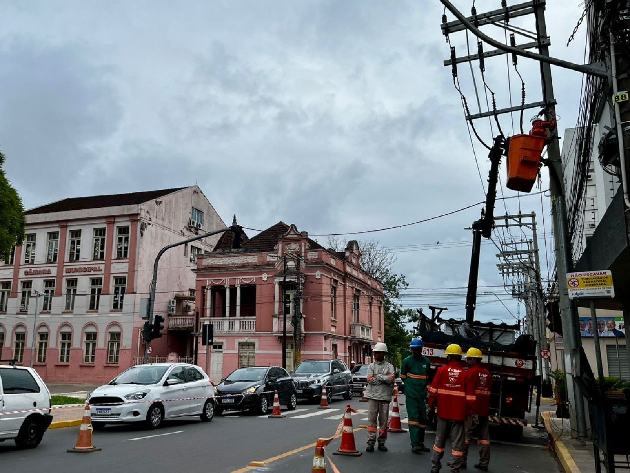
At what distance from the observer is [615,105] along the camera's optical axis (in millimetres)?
6500

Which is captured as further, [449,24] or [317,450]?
[449,24]

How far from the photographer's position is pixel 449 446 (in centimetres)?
1228

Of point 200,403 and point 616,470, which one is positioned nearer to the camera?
point 616,470

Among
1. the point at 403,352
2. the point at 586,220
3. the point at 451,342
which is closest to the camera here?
the point at 451,342

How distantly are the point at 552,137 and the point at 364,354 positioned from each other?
36.5 m

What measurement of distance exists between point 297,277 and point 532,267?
48.0 feet

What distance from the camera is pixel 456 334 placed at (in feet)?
51.4

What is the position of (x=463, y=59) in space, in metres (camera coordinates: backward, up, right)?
(-15.52, 4.35, 3.63)

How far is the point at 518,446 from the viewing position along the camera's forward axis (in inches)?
516

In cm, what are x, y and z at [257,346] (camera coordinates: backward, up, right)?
(-4028, -718, -376)

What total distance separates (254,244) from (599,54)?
37134 millimetres

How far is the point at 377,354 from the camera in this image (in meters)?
11.1

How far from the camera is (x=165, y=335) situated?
144 feet

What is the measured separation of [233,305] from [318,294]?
6.48m

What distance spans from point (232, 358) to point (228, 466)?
32.1 m

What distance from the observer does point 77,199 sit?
49898 mm

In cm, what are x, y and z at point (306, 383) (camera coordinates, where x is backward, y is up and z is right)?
(-2381, -563, -35)

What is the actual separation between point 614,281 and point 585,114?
335 centimetres

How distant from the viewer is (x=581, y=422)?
12.5 m

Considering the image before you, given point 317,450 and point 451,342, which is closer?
point 317,450

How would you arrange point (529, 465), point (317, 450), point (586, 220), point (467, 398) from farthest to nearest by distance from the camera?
point (586, 220)
point (529, 465)
point (467, 398)
point (317, 450)

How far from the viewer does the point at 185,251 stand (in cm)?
4779
